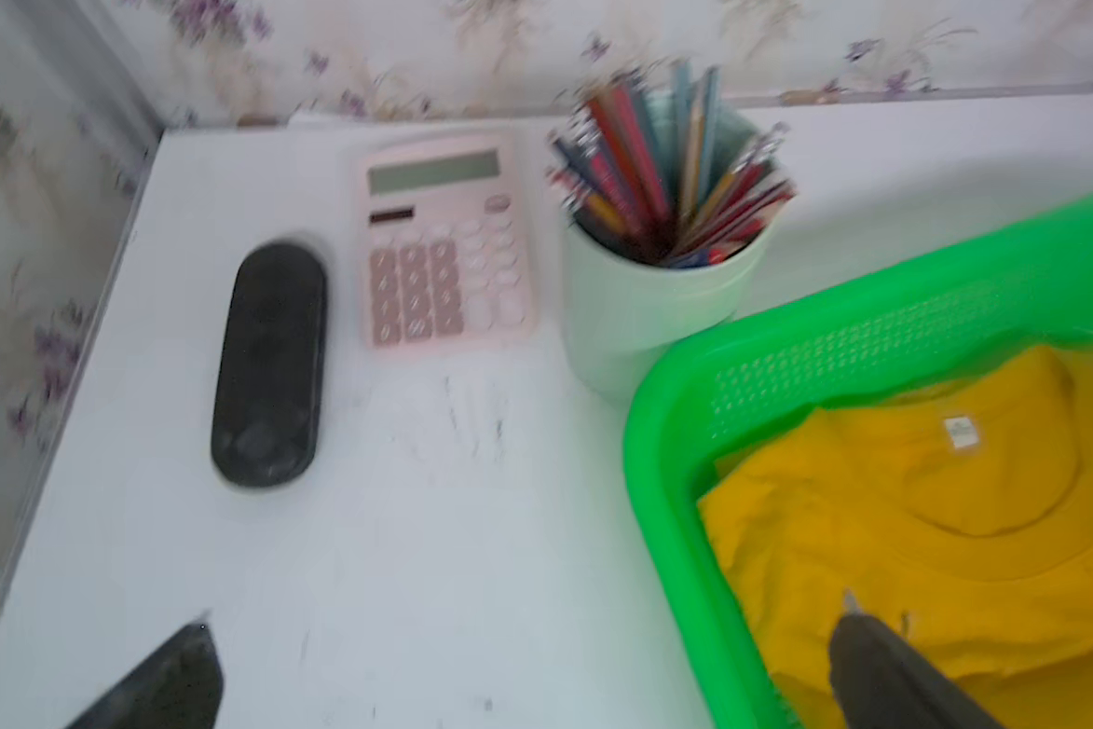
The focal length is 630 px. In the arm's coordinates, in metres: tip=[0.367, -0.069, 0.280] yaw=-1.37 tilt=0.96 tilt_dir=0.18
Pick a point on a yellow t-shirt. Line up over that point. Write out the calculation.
Yellow t-shirt: pixel (1018, 508)
Going straight down, the gripper lands at: (525, 648)
Gap right in the image ≈ 0.270 m
Gap up in the image ≈ 0.061 m
Image right, in the arm's axes = (cos(yaw), sin(yaw)) = (cos(-1.37), sin(-1.37)) = (0.199, -0.980)
Image up, in the arm's axes = (-sin(yaw), cos(yaw)) = (0.980, 0.199)
Move = gap right × image right + gap up × image up = 0.270 × (0.199, -0.980) + 0.061 × (0.980, 0.199) = (0.114, -0.252) m
Goal = tip + move = (0.367, -0.069) + (0.114, -0.252) = (0.481, -0.321) m
Distance to move = √(0.114² + (-0.252)²) = 0.277 m
Lined up already (within 0.02 m)? 0.277 ≥ 0.02, so no
